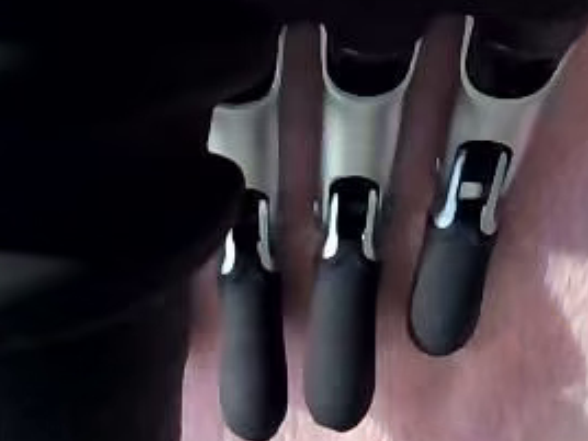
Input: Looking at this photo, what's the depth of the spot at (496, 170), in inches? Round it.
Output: The camera is 5 in from the spot at (496, 170).
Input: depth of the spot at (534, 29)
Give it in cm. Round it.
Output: Roughly 11 cm.
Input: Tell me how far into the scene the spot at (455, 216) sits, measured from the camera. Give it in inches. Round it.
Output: Estimated at 5 in.
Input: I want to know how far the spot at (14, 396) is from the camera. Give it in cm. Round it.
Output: The camera is 5 cm from the spot at (14, 396).
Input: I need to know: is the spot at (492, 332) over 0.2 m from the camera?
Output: Nope.
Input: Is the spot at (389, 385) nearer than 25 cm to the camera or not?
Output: Yep.
